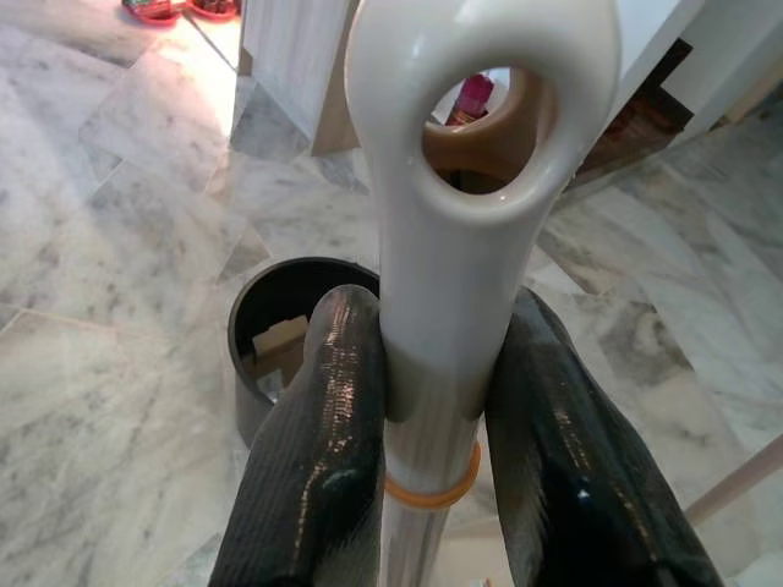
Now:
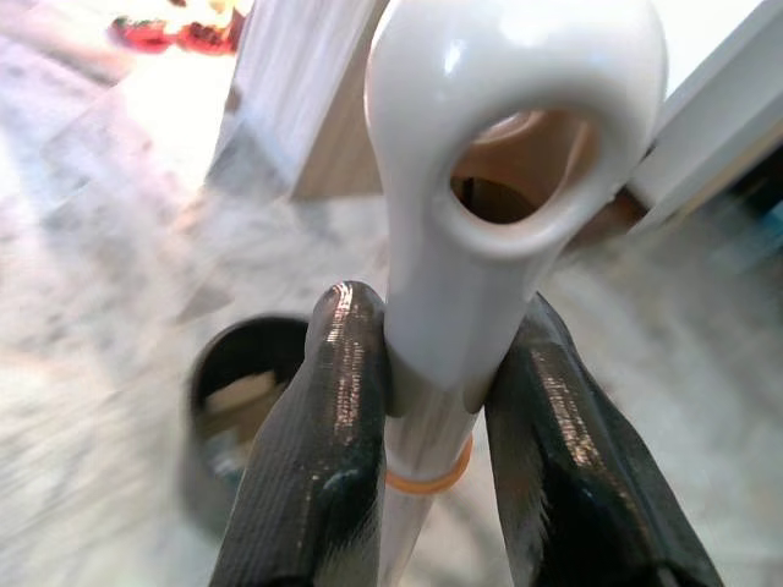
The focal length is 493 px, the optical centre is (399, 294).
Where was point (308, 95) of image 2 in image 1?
[315, 46]
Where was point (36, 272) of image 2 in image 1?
[88, 247]
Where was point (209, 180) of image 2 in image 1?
[233, 145]
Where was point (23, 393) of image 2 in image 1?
[95, 353]
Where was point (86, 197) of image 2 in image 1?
[122, 175]
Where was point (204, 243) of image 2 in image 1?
[235, 205]
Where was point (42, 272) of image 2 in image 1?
[94, 246]
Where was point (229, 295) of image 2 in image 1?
[265, 250]
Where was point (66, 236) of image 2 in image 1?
[110, 213]
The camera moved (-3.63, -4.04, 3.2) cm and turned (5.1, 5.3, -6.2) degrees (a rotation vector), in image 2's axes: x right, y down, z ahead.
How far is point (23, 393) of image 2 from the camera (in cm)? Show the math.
In image 1: (95, 353)
Lens distortion: small
Corrected for the turn = (95, 353) rotated by (-5.1, -5.3, 6.2) degrees = (16, 365)
Disparity in y = 365 - 393 = -28 px
Pixels from centre = 365 - 294 = 71 px
Depth = (focal length * move down - pixels from centre * move ahead) / disparity = (493 * (-4.04) - 71 * 3.2) / (-28) = (-1991.72 - 227.2) / (-28) = -2218.92 / (-28) = 79.2 cm
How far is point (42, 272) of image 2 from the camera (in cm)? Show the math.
In image 1: (94, 246)
Lens distortion: small
Corrected for the turn = (94, 246) rotated by (-5.1, -5.3, 6.2) degrees = (35, 251)
Disparity in y = 251 - 272 = -21 px
Pixels from centre = 251 - 294 = -43 px
Depth = (focal length * move down - pixels from centre * move ahead) / disparity = (493 * (-4.04) - (-43) * 3.2) / (-21) = (-1991.72 - (-137.6)) / (-21) = -1854.12 / (-21) = 88.3 cm
